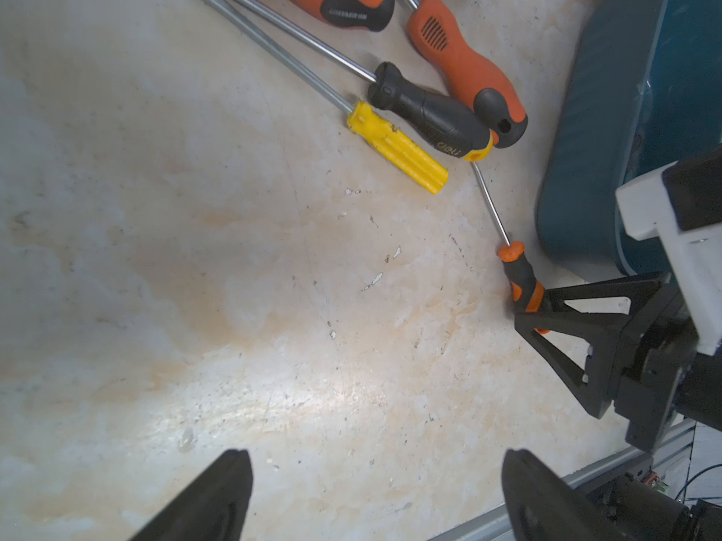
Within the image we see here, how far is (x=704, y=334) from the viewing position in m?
0.14

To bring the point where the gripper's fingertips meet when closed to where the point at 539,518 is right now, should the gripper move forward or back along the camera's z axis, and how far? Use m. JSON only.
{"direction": "back", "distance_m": 0.022}

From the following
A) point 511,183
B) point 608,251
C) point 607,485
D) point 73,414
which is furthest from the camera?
point 607,485

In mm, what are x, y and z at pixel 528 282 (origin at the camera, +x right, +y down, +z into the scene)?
(133, 10, 238)

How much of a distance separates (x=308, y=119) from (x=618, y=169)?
0.20 meters

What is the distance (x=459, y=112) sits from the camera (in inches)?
7.22

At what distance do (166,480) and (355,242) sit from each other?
147mm

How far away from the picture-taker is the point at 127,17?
12.7 centimetres

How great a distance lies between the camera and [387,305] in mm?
196

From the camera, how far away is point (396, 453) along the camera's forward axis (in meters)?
0.21

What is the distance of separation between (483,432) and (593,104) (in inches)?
10.31

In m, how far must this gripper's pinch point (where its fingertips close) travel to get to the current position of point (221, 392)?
0.09

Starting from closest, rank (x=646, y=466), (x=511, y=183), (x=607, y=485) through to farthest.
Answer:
(x=511, y=183)
(x=607, y=485)
(x=646, y=466)

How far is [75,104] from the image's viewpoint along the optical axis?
12.1cm

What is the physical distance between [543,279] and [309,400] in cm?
23.1

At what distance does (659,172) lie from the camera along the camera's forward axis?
0.461ft

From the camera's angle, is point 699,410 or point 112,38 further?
point 699,410

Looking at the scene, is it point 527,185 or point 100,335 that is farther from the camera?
point 527,185

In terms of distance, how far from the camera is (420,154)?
0.589 ft

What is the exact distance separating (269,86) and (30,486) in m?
0.19

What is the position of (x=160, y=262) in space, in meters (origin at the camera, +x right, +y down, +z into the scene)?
(-0.089, -0.003, 0.137)

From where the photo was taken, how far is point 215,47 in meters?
0.14

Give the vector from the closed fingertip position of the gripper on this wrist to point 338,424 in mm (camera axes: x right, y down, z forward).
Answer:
(-16, 35, 91)

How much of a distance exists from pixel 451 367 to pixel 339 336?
0.10 meters

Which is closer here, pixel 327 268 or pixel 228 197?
pixel 228 197

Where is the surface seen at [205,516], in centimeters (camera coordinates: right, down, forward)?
(-3.6, 5.4, 6.9)

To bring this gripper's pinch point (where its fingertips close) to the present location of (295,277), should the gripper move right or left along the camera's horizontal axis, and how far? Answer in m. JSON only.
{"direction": "left", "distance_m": 0.037}
